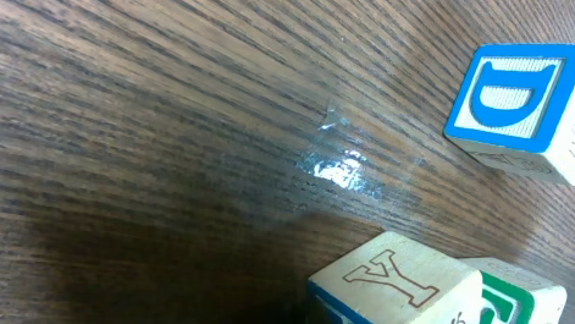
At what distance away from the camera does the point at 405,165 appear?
112 millimetres

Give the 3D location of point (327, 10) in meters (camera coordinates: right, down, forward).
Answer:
(0.009, -0.032, 0.085)

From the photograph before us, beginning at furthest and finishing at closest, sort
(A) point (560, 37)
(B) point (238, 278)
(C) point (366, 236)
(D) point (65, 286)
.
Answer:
(A) point (560, 37) > (C) point (366, 236) > (B) point (238, 278) > (D) point (65, 286)

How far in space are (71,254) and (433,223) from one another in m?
0.104

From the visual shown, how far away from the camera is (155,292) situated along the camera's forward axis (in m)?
0.076

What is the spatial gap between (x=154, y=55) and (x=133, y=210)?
27 mm

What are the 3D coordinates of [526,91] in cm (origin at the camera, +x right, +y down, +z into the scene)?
(6.3, -1.9, 10.3)

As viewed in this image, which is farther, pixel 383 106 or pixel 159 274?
pixel 383 106

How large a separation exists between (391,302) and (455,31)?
76 mm

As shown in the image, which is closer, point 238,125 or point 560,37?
point 238,125

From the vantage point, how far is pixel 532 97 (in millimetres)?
101

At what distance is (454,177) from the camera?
0.420 ft

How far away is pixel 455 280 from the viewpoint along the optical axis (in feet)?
0.283

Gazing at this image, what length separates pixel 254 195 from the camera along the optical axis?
0.084 m

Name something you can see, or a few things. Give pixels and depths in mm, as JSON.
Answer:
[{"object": "green-letter cube", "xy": [519, 317], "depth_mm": 118}]

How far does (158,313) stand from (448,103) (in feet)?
0.313

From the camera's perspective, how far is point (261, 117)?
0.081 meters

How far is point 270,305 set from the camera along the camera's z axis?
94 mm
